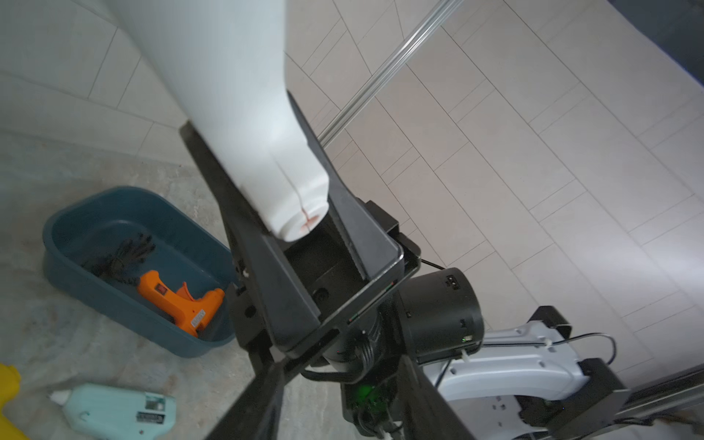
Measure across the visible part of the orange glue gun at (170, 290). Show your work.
True size ≈ 11.0 cm
Edge pixels: (143, 274), (212, 315)
Apparent size = √((212 − 143)² + (315 − 274)²) = 80 px
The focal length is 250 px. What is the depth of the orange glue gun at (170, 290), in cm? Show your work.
Depth = focal length × true size / apparent size = 250 × 11.0 / 80 = 34.4 cm
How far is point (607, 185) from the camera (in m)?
0.577
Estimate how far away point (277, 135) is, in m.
0.062
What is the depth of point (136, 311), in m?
0.290
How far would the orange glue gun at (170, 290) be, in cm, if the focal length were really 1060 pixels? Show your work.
Depth = focal length × true size / apparent size = 1060 × 11.0 / 80 = 145.8 cm
